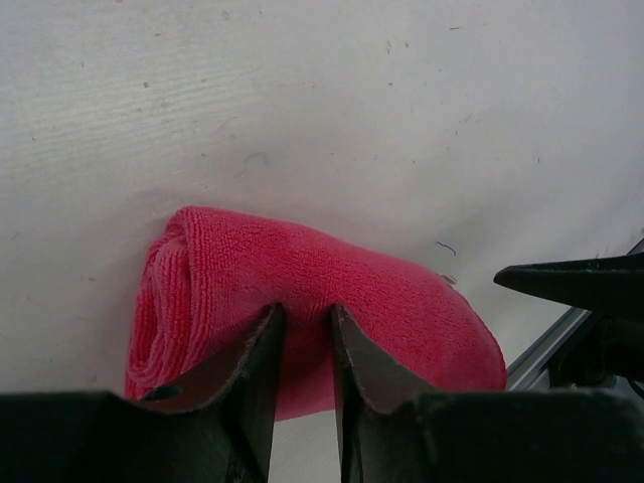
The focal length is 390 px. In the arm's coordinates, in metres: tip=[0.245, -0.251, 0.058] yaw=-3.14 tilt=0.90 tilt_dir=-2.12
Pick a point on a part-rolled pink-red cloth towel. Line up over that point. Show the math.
Part-rolled pink-red cloth towel: at (219, 264)
Going straight down, the gripper lands at: (306, 309)
Gap right in the picture ~ -0.032 m
Gap up in the picture ~ 0.019 m
Picture right, in the arm's axes = (cos(yaw), sin(yaw)) = (cos(-3.14), sin(-3.14)) = (-1.000, -0.002)
Picture up, in the arm's axes = (-sin(yaw), cos(yaw)) = (0.002, -1.000)
Move = gap right * picture right + gap up * picture up = -0.032 * (-1.000, -0.002) + 0.019 * (0.002, -1.000) = (0.032, -0.019) m
New position = tip + move = (0.245, -0.251) + (0.032, -0.019) = (0.277, -0.270) m
Distance to move = sqrt(0.032**2 + (-0.019)**2) = 0.037 m
Lined up before the move (within 0.02 m)? 0.037 >= 0.02, so no
